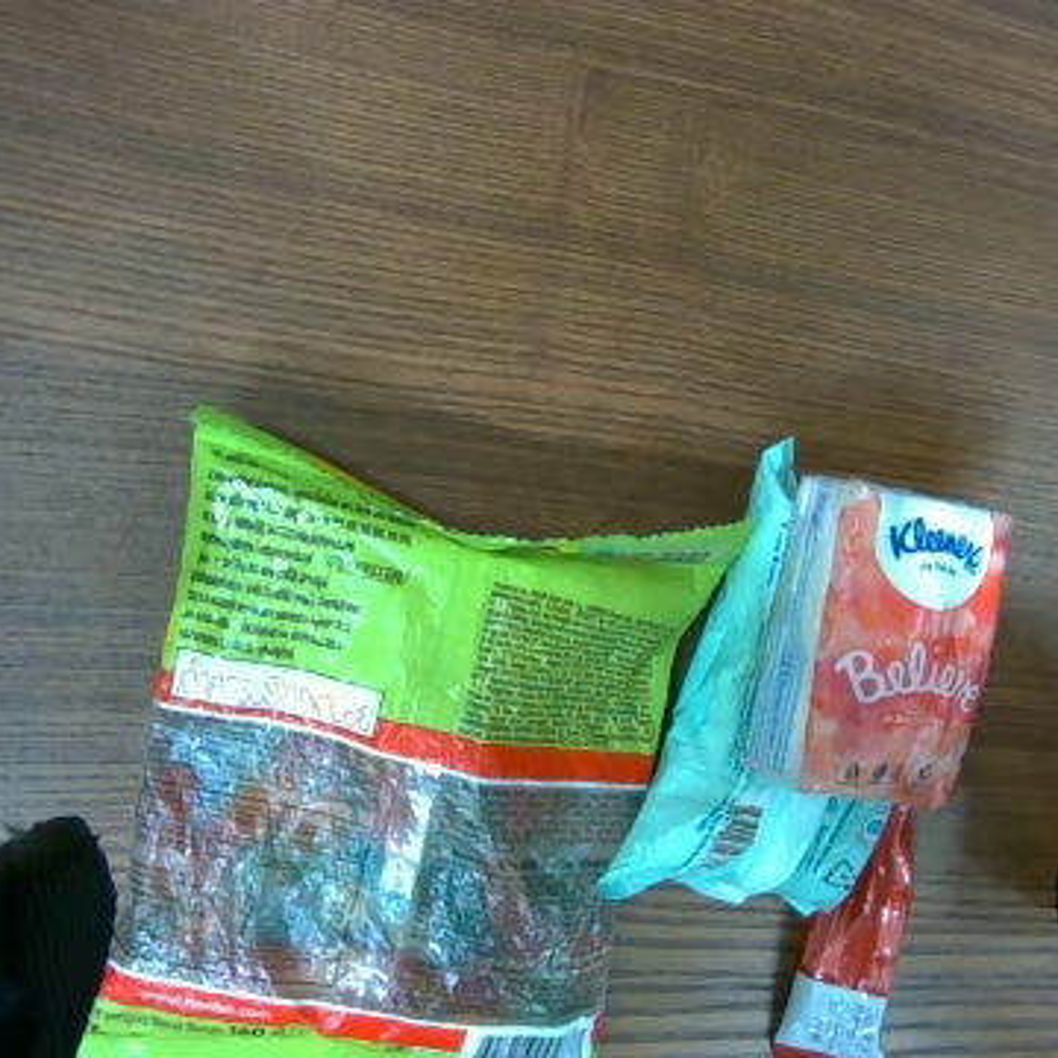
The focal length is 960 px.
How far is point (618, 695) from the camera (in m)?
0.247
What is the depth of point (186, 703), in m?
0.228
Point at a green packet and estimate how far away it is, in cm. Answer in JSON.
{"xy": [415, 674], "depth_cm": 23.0}
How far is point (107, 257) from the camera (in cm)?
23.4
